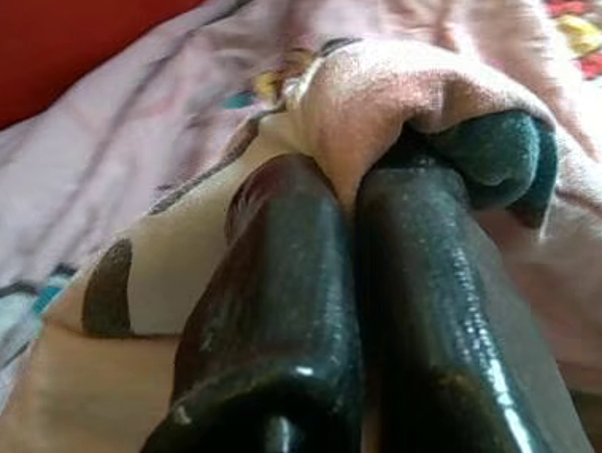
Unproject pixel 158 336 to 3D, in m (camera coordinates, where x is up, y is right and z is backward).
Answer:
(-0.019, -0.025, -0.110)

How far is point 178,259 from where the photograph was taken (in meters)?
0.105

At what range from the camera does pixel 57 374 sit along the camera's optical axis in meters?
0.114

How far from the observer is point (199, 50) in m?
0.590

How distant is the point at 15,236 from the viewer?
0.430 metres

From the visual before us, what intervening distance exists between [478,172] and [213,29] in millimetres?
565

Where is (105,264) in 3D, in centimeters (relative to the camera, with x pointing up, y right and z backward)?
(-0.7, -3.4, -11.2)

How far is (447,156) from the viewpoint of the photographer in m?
0.086

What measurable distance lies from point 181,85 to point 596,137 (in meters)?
0.347

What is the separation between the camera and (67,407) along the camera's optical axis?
4.40 inches

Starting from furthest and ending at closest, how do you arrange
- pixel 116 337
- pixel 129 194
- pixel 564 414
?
1. pixel 129 194
2. pixel 116 337
3. pixel 564 414

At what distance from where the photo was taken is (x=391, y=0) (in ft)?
2.031

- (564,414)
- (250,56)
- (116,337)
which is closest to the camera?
(564,414)

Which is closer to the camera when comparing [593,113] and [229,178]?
[229,178]

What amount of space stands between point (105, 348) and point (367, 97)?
6.5cm

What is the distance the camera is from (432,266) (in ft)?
0.205

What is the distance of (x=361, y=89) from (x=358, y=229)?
0.021 meters

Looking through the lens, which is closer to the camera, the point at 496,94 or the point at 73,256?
the point at 496,94

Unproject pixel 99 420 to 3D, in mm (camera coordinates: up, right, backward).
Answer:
(-33, -34, -109)

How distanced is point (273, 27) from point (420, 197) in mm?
572

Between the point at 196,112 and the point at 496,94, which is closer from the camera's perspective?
the point at 496,94

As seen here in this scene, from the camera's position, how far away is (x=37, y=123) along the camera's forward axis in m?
0.489

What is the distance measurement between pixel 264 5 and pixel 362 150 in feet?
1.936
